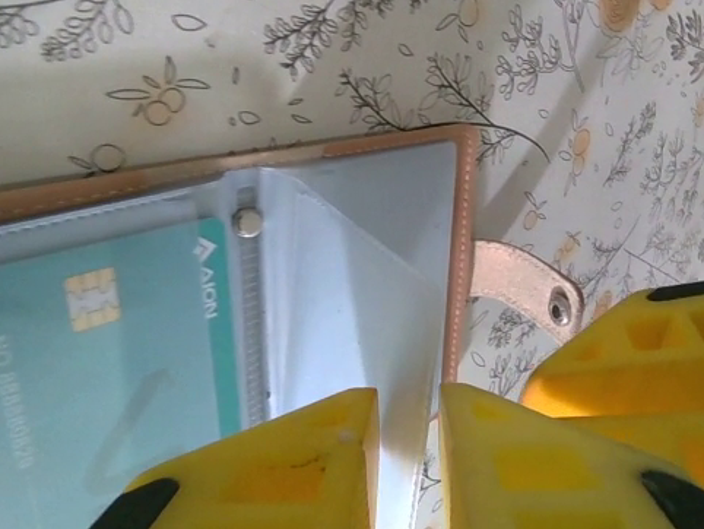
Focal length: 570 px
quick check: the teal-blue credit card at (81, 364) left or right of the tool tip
Left.

